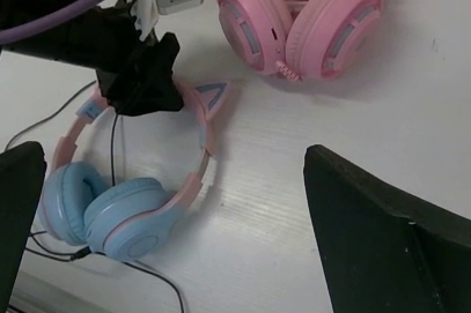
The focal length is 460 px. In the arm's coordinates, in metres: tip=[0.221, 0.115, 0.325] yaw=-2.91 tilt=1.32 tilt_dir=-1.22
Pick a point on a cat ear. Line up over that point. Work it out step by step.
Cat ear: pixel (211, 92)
Spot straight below the gripper: (323, 245)
Error right in the picture: about -0.095 m
Error up in the picture: about 0.156 m
Picture right, in the arm's axes = (cos(yaw), sin(yaw)) = (cos(-2.91), sin(-2.91)) = (-0.973, -0.230)
Picture up, in the arm's axes = (-sin(yaw), cos(yaw)) = (0.230, -0.973)
Move = error right * picture right + error up * picture up = -0.095 * (-0.973, -0.230) + 0.156 * (0.230, -0.973) = (0.128, -0.130) m
Target = tip + move = (0.221, 0.115) + (0.128, -0.130) = (0.349, -0.015) m
Length of the move = sqrt(0.128^2 + (-0.130)^2) = 0.182 m
Lined up before moving (within 0.02 m)? 0.182 >= 0.02, so no
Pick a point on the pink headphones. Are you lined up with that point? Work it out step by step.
Pink headphones: pixel (307, 35)
Spot straight below the gripper: (323, 245)
Error right in the picture: about 0.019 m, after correcting for the viewing angle (in raw pixels, the point is left of the landing spot)
Error up in the picture: about 0.163 m
Picture right, in the arm's axes = (cos(yaw), sin(yaw)) = (cos(-2.91), sin(-2.91)) = (-0.973, -0.230)
Picture up, in the arm's axes = (-sin(yaw), cos(yaw)) = (0.230, -0.973)
Move = error right * picture right + error up * picture up = 0.019 * (-0.973, -0.230) + 0.163 * (0.230, -0.973) = (0.019, -0.163) m
Target = tip + move = (0.221, 0.115) + (0.019, -0.163) = (0.240, -0.048) m
Length of the move = sqrt(0.019^2 + (-0.163)^2) = 0.164 m
Lined up (within 0.02 m)? 0.164 >= 0.02, so no
